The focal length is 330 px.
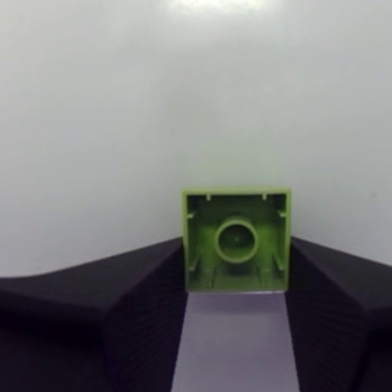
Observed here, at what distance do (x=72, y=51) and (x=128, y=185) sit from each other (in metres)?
0.060

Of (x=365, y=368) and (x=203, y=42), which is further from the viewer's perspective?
(x=203, y=42)

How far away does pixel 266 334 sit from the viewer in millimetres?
120

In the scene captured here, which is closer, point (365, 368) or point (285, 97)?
point (365, 368)

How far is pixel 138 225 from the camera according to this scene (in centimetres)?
12.1

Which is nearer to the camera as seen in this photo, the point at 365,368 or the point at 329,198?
the point at 365,368

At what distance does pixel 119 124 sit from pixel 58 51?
4.4cm

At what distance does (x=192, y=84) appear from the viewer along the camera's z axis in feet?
0.374

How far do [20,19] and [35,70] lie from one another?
0.030m

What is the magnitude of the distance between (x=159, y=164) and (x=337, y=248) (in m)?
0.073

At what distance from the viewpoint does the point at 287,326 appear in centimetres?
11.8

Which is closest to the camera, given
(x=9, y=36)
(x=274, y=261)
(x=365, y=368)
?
(x=365, y=368)

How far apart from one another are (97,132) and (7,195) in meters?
0.053

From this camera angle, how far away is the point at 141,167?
119 millimetres

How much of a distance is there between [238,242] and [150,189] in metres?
0.039

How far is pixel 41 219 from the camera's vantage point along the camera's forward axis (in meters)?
0.127

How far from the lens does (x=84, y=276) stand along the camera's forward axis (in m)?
0.064

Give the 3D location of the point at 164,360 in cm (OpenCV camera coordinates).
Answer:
(-0.9, 4.3, 7.8)

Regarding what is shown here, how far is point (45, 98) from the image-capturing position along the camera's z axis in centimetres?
12.2

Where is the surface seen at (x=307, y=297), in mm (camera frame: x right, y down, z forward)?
(27, 26, 75)

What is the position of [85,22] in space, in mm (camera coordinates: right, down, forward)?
(-48, -70, 117)

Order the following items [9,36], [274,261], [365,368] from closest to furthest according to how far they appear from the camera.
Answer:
[365,368] < [274,261] < [9,36]

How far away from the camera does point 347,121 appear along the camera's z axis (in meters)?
0.108
